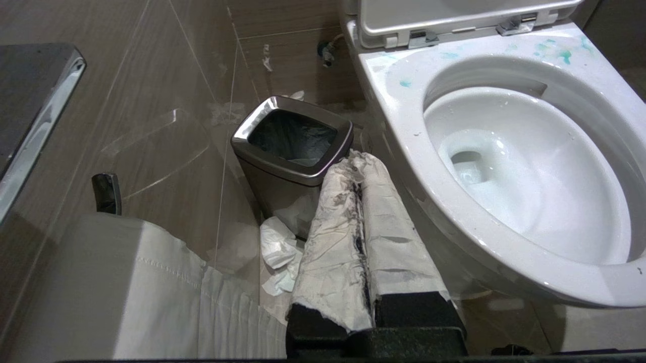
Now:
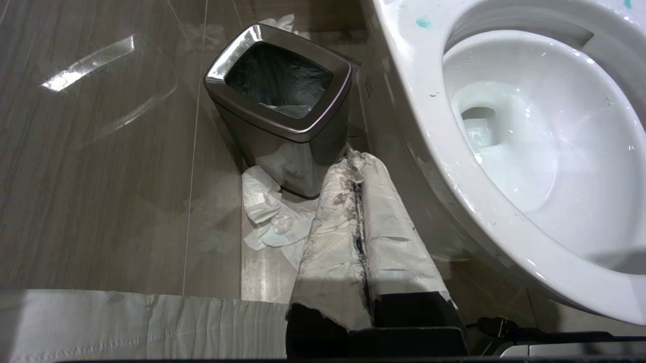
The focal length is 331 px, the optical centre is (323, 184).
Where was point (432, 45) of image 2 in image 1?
[413, 98]
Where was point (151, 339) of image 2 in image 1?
[203, 293]
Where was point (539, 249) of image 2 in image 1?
[516, 248]
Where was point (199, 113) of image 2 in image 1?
[225, 167]
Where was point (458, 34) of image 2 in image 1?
[437, 91]
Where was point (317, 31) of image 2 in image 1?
[324, 103]
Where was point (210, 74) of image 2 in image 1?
[236, 135]
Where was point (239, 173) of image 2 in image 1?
[258, 225]
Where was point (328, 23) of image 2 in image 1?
[333, 96]
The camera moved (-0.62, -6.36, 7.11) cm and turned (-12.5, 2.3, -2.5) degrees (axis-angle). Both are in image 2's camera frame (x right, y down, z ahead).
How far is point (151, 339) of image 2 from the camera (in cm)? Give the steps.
In image 1: (203, 293)
Lens distortion: small
Without the rotation = (203, 293) rotated by (12.5, -2.3, 2.5) degrees = (190, 213)
Disparity in y = 213 - 339 = -126 px
Pixels from centre = 213 - 184 = 29 px
Depth = (focal length × move down - pixels from centre × move ahead) / disparity = (331 × (-6.36) - 29 × 7.11) / (-126) = (-2105.16 - 206.19) / (-126) = -2311.35 / (-126) = 18.3 cm
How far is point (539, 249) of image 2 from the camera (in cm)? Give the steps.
In image 1: (516, 248)
Lens distortion: small
Without the rotation = (516, 248) rotated by (12.5, -2.3, 2.5) degrees = (494, 182)
Disparity in y = 182 - 249 = -67 px
Pixels from centre = 182 - 184 = -2 px
Depth = (focal length × move down - pixels from centre × move ahead) / disparity = (331 × (-6.36) - (-2) × 7.11) / (-67) = (-2105.16 - (-14.22)) / (-67) = -2090.94 / (-67) = 31.2 cm
